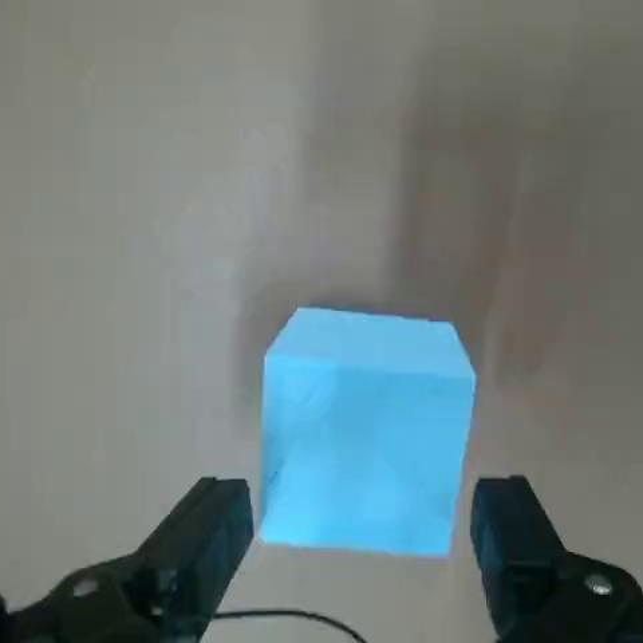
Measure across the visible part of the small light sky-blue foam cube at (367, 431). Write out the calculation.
Physical span ≈ 6.0 cm
Edges: (261, 424), (467, 439)
Apparent span = √((467 − 261)² + (439 − 424)²) = 207 px
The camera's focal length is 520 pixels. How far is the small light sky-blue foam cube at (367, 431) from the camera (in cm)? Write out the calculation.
Depth = focal length × physical span ÷ apparent span = 520 × 6.0 ÷ 207 = 15.1 cm
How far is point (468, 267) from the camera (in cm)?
19.6
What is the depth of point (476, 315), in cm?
20.1
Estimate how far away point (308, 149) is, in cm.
18.3
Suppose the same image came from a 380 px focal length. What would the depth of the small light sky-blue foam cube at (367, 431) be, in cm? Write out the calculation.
Depth = focal length × physical span ÷ apparent span = 380 × 6.0 ÷ 207 = 11.0 cm
